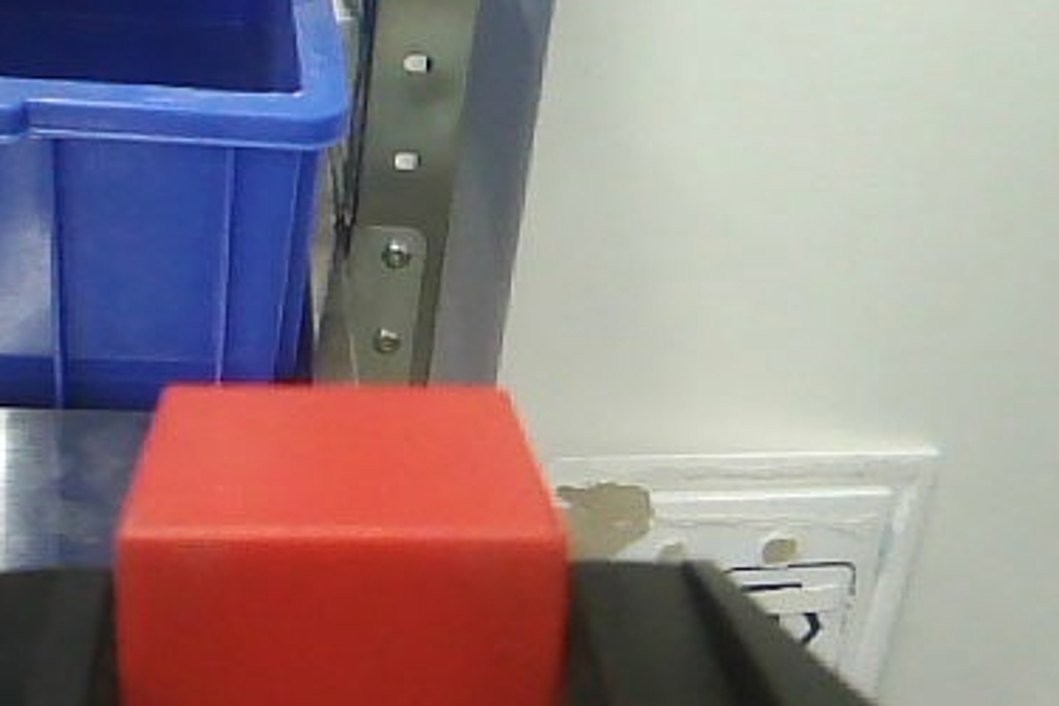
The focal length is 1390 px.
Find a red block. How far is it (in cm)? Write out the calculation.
Location: (345, 554)
Endpoints: (120, 653), (560, 653)
Apparent size = 560 - 120 = 440 px
Physical size: about 3.2 cm
Distance from the camera = focal length * physical size / apparent size = 1390 * 3.2 / 440 = 10.1 cm
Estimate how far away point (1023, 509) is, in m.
0.916
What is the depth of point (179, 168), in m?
0.514
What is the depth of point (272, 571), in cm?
9.7
